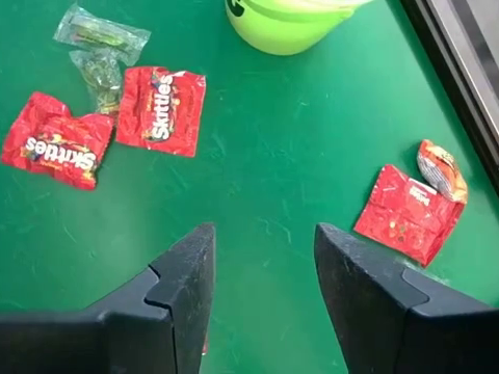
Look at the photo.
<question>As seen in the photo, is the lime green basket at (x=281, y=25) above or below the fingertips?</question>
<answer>above</answer>
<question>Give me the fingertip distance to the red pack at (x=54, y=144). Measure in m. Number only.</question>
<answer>0.250</answer>
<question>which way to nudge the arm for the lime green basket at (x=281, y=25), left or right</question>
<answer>right</answer>
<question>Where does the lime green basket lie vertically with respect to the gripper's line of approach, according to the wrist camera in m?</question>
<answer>up by 0.080</answer>
